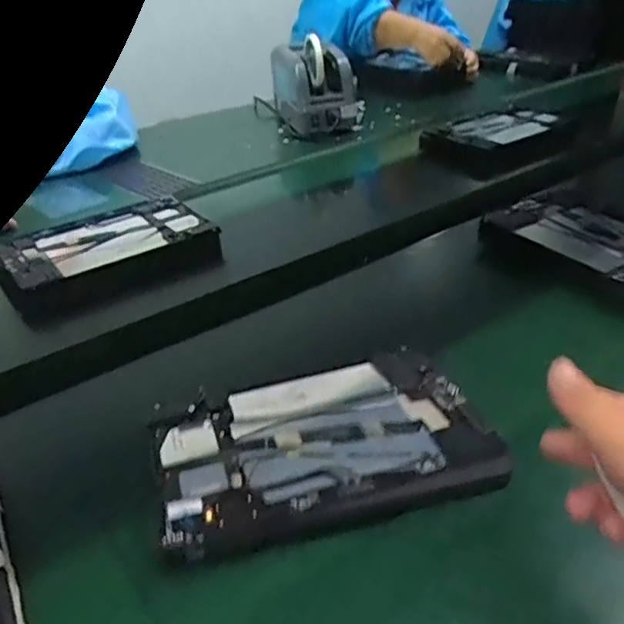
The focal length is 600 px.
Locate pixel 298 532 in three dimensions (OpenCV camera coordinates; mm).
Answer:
(-9, 139, 380)

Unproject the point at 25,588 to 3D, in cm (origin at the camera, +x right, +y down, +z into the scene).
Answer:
(-18.0, 17.4, 37.8)

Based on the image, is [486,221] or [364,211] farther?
[364,211]

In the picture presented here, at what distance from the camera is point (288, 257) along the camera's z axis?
1332 mm

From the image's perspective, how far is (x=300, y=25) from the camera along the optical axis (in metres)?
1.482

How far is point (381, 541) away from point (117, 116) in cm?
91.4

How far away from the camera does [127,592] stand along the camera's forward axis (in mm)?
369

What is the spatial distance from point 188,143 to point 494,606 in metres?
1.056

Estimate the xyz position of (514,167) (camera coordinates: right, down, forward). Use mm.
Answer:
(339, -242, 1007)

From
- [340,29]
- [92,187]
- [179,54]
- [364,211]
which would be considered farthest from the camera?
[179,54]

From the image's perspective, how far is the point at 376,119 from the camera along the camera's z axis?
1.231 m

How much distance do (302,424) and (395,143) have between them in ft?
2.638

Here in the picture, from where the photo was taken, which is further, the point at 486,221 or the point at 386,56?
the point at 386,56

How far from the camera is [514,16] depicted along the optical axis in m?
1.828

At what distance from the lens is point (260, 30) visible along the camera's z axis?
4.824 ft

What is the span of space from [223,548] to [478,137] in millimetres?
857

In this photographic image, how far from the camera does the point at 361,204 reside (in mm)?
1164

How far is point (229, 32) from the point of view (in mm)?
1513

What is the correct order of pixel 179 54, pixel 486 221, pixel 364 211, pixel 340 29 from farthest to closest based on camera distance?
pixel 179 54
pixel 340 29
pixel 364 211
pixel 486 221

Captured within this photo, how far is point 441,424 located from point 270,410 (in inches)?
5.26

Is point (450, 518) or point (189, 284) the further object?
point (189, 284)

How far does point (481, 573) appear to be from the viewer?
0.370 m

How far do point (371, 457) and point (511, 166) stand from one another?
2.437 feet
